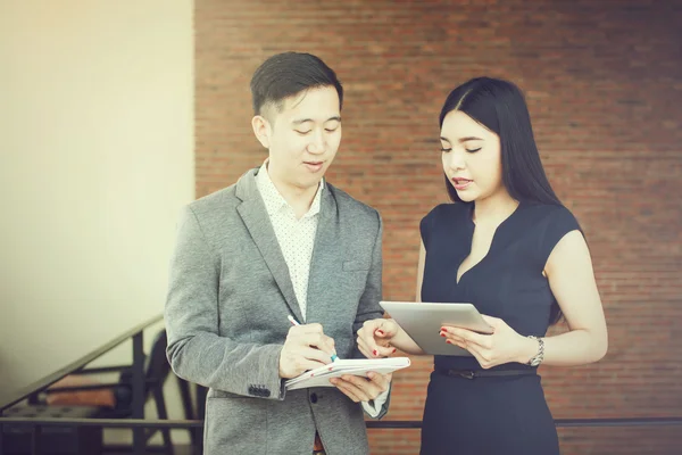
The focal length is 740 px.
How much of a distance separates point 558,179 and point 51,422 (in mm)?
4138

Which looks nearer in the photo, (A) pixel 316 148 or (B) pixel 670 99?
(A) pixel 316 148

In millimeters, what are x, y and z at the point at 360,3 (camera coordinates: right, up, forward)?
(146, 1643, 5426)

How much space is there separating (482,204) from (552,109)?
3.80 meters

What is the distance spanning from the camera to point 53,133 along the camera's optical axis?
5617mm

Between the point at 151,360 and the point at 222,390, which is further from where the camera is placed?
the point at 151,360

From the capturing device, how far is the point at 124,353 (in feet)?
18.5

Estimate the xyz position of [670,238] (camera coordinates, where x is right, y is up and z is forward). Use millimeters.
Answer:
(2460, -81, 5516)

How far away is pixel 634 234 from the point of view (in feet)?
18.0

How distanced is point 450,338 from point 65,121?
4713 mm

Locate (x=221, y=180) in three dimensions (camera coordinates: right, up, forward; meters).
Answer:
(-0.89, 0.35, 5.45)

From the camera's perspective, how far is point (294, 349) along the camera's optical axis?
150 cm

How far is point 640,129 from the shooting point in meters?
5.47

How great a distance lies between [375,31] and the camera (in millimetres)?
5414

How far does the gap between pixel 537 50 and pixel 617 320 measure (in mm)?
2092

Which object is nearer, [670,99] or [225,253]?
[225,253]

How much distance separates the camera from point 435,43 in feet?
17.8

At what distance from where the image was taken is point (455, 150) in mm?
1805

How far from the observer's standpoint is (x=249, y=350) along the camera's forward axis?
1.57 m

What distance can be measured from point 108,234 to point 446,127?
14.3ft

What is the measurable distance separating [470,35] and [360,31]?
80 cm
